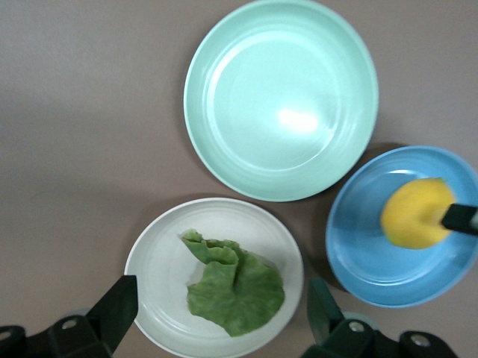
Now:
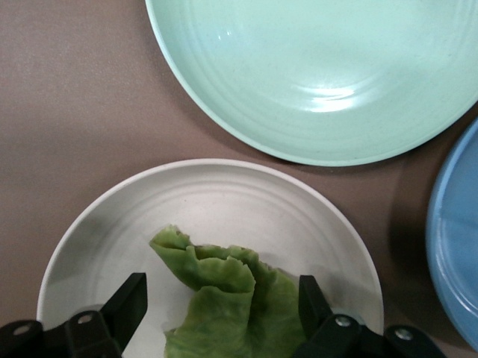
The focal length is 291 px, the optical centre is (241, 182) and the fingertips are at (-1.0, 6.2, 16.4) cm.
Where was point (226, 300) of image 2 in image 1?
[223, 268]
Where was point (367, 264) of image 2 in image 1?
[295, 249]
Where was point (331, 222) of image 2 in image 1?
[277, 229]
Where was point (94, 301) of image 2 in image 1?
[148, 269]
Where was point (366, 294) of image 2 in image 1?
[295, 264]
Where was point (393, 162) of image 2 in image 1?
[312, 198]
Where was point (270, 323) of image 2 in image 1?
[245, 280]
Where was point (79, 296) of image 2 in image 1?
[140, 267]
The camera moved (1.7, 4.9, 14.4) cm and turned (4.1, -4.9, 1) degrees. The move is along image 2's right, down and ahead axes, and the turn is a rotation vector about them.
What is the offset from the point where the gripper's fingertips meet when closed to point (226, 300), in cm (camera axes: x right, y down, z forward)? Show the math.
In image 1: (223, 268)
Lens distortion: small, but there's too little parallax to triangulate reliably
Depth ≈ 16.2 cm
Right of the camera = (x − centre x) × depth / focal length = (226 − 241) × 16.2 / 291 = -0.8 cm
Down from the camera = (y − centre y) × depth / focal length = (300 − 182) × 16.2 / 291 = 6.6 cm
From the fingertips = (right, down, depth) − fingertips = (-0.8, 6.6, 16.2) − (-1.0, 6.2, 16.4) = (0.2, 0.4, -0.2) cm
Would closing now pinch that exact spot? yes
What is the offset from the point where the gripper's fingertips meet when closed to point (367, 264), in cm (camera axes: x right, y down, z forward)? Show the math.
In image 1: (295, 249)
Lens distortion: small
Corrected for the turn = (295, 249) rotated by (-4.1, 4.9, -1) degrees = (324, 272)
Parallax in x = 324 − 367 = -43 px
Pixels from centre = 324 − 241 = 83 px
Depth = (focal length × move right − pixels from centre × move ahead) / parallax = (291 × 1.7 − 83 × 14.4) / (-43) = (494.7 − 1195.2) / (-43) = -700.5 / (-43) = 16.3 cm
Right of the camera = (x − centre x) × depth / focal length = (367 − 241) × 16.3 / 291 = 7.1 cm
Down from the camera = (y − centre y) × depth / focal length = (264 − 182) × 16.3 / 291 = 4.6 cm
From the fingertips = (right, down, depth) − fingertips = (7.1, 4.6, 16.3) − (-1.0, 6.2, 16.4) = (8.1, -1.6, -0.1) cm
Would closing now pinch that exact spot? no
